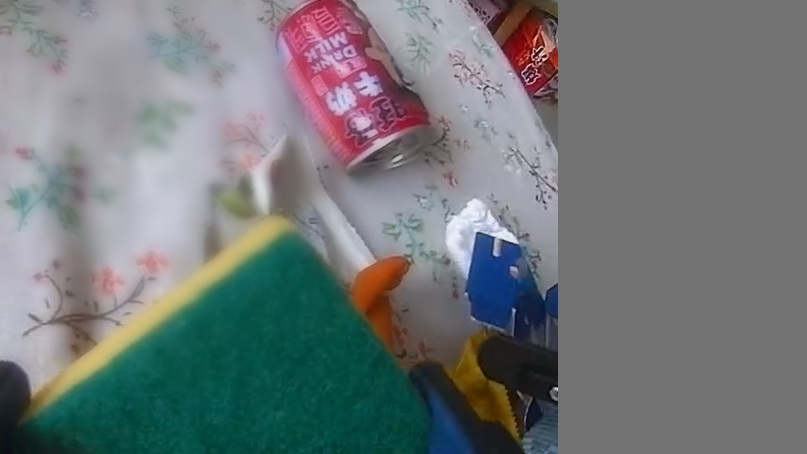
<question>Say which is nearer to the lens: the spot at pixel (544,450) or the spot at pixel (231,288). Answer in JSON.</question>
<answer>{"estimate": "spot at pixel (231,288)"}</answer>
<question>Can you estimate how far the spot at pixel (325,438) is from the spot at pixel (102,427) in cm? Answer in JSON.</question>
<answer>{"estimate_cm": 4.1}</answer>
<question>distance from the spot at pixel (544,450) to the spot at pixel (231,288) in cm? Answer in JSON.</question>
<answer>{"estimate_cm": 15.8}</answer>
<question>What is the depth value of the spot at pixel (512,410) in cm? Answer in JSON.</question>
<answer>{"estimate_cm": 20.5}</answer>
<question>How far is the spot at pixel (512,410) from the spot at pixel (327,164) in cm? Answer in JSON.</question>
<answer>{"estimate_cm": 14.4}</answer>
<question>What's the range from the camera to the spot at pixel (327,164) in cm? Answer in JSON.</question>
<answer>{"estimate_cm": 26.1}</answer>
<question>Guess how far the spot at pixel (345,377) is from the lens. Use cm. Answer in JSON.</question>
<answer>{"estimate_cm": 9.5}</answer>
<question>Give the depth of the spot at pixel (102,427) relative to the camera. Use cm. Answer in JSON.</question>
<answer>{"estimate_cm": 8.9}</answer>
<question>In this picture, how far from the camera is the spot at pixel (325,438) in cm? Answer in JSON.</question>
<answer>{"estimate_cm": 9.5}</answer>
